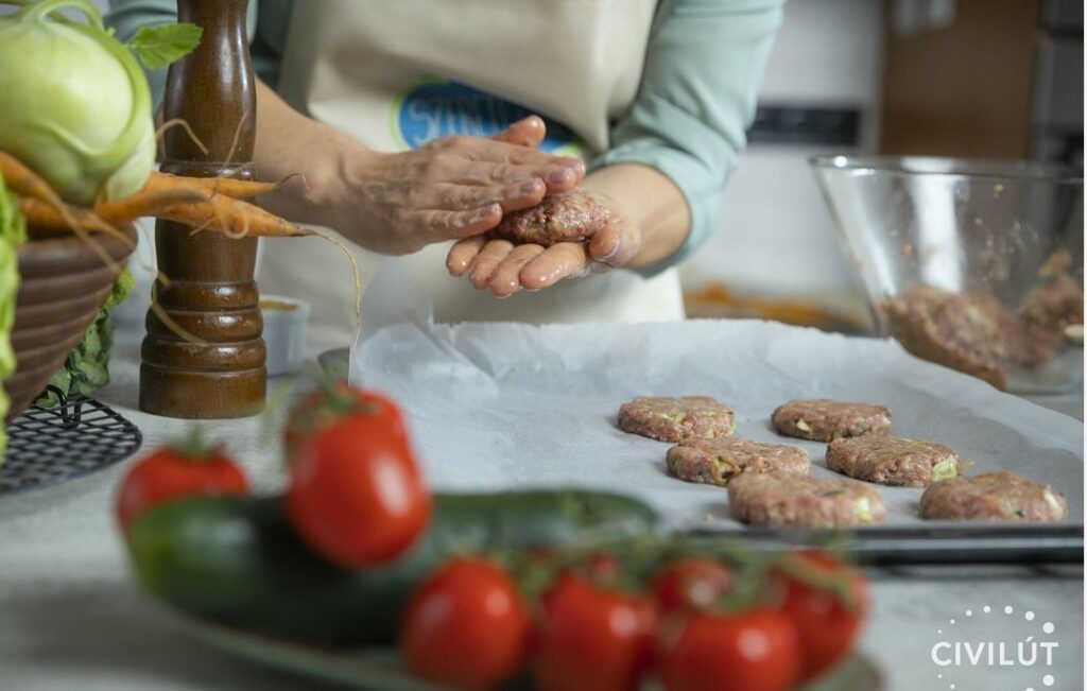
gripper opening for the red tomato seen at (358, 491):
51 mm
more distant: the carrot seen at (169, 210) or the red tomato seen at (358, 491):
the carrot
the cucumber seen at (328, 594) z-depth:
705 mm
